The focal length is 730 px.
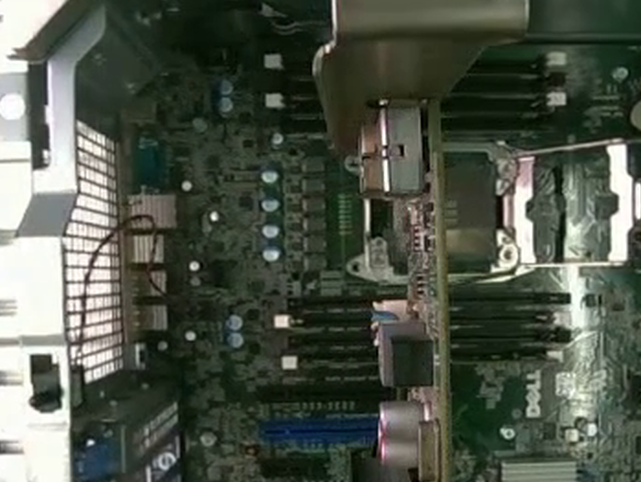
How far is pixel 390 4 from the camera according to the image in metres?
0.101

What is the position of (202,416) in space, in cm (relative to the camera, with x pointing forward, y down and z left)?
(39.3, 9.6, 6.4)

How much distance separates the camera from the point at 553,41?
1.282 ft

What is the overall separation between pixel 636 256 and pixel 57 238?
29.3cm

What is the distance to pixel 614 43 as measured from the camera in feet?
1.289

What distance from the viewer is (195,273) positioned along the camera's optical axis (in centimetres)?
39.4

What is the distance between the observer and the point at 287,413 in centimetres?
39.0

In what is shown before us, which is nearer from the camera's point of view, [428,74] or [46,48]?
[428,74]

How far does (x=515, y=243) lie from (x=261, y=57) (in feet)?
0.547

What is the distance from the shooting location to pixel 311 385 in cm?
38.9

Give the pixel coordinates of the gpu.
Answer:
(425,276)

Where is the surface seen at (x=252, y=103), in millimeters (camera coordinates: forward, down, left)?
(399, -72, 36)

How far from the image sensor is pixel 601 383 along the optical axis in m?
0.385

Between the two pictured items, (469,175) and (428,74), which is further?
(469,175)

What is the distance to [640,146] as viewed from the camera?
39.1cm

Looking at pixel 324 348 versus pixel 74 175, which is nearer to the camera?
pixel 74 175

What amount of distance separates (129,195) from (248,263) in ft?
0.231

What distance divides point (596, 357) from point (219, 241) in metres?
0.216
